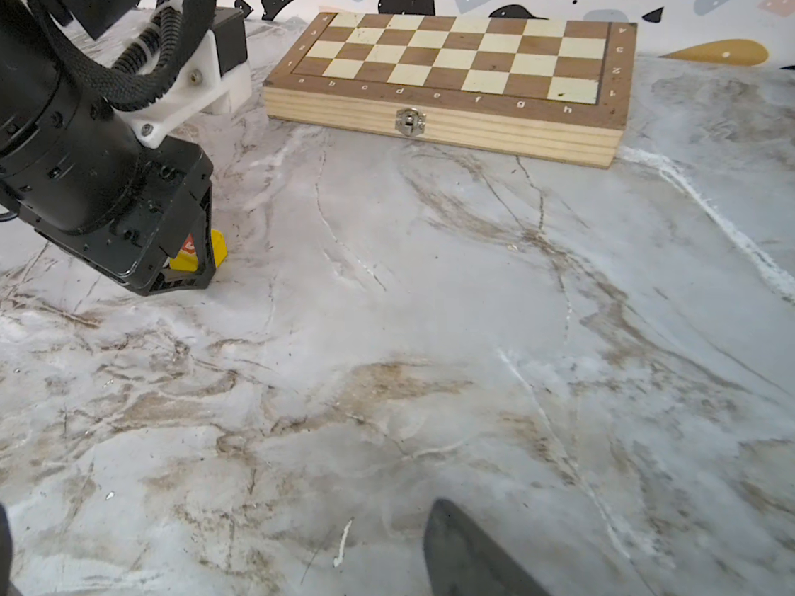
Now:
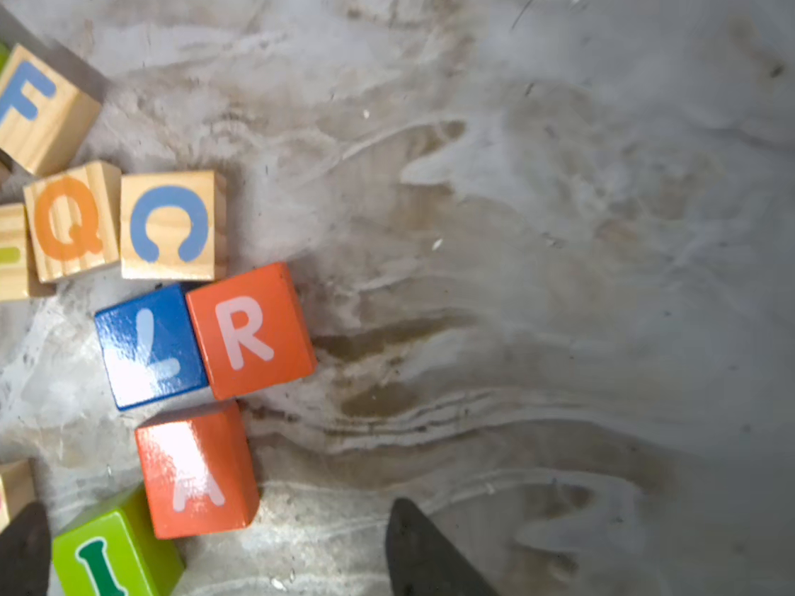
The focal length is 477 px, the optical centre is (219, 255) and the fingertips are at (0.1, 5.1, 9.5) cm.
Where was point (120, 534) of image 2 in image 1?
out of view
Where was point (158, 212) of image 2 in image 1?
out of view
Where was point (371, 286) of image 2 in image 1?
out of view
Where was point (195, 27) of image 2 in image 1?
[97, 561]
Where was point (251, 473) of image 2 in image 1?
out of view
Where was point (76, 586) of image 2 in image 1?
out of view
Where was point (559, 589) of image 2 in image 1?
out of view
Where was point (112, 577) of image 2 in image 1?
out of view
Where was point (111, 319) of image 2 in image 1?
out of view
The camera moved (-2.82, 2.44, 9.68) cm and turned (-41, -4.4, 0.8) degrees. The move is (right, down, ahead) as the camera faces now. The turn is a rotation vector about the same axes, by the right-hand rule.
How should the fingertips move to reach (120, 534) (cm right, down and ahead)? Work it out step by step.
Match in image 1: out of view, so can't triangulate
Depth: about 13.5 cm
Right of the camera: about -2.8 cm
Down from the camera: about 7.4 cm
Offset = (right, down, depth) - fingertips = (-2.8, 7.4, 13.5) - (0.1, 5.1, 9.5) = (-2.9, 2.3, 4.0) cm
Would the fingertips close on that exact spot? no
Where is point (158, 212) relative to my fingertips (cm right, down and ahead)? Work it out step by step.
Match in image 1: out of view, so can't triangulate
Depth: about 14.0 cm
Right of the camera = (x - centre x) * depth / focal length = (158 - 219) * 14.0 / 477 = -1.8 cm
Down from the camera = (y - centre y) * depth / focal length = (212 - 255) * 14.0 / 477 = -1.3 cm
Offset = (right, down, depth) - fingertips = (-1.8, -1.3, 14.0) - (0.1, 5.1, 9.5) = (-1.9, -6.4, 4.5) cm
Would the fingertips close on that exact spot? no
